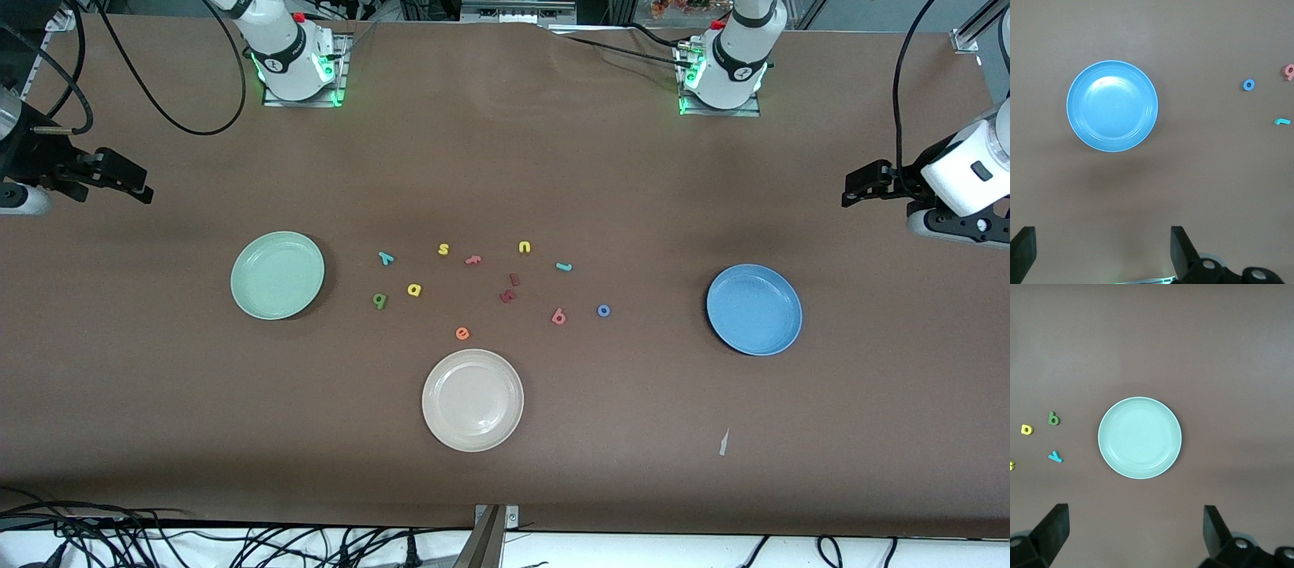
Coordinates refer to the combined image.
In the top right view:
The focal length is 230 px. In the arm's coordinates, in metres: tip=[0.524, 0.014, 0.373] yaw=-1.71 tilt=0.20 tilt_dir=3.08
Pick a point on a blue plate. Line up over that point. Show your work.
Blue plate: at (1112, 106)
Where the gripper would land: (1111, 126)
Offset right in the image ~ 0.005 m
Offset up in the image ~ 0.043 m
Image right, in the arm's axes = (cos(yaw), sin(yaw)) = (cos(-1.71), sin(-1.71)) = (-0.139, -0.990)
Image up, in the arm's axes = (-sin(yaw), cos(yaw)) = (0.990, -0.139)
Move = offset right * image right + offset up * image up = 0.005 * (-0.139, -0.990) + 0.043 * (0.990, -0.139) = (0.042, -0.011) m
Goal = tip + move = (0.524, 0.014) + (0.042, -0.011) = (0.566, 0.003) m
Length of the move = sqrt(0.042**2 + (-0.011)**2) = 0.043 m
Lined up before the move (within 0.02 m)? 0.043 >= 0.02, so no
